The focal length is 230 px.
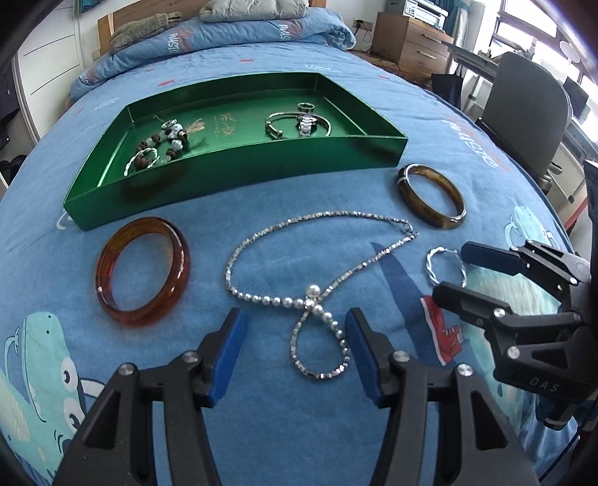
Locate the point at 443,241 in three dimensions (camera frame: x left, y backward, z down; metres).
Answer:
(-0.117, -0.154, -0.008)

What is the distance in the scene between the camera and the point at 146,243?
0.447ft

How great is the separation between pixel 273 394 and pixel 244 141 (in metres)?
0.21

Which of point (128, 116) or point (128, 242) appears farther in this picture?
point (128, 116)

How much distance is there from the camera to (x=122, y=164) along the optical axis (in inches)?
7.05

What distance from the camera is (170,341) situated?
0.353 feet

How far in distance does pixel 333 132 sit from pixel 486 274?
0.674 feet

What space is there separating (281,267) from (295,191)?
0.06 m

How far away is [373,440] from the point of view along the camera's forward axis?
0.09 metres

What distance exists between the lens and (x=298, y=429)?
9.1 cm

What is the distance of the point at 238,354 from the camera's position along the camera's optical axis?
99mm

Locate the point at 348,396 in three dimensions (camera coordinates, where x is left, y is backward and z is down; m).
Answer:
(-0.027, -0.100, 0.075)

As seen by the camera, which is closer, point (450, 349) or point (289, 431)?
point (289, 431)

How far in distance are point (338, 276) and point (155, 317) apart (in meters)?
0.11

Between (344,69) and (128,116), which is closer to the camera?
(128,116)

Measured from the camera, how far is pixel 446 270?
14.1cm

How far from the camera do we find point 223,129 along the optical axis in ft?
0.69

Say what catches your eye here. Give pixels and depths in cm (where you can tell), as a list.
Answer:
- pearl necklace [318, 277]
- amber bangle [144, 271]
- green tray [232, 183]: 16.0 cm
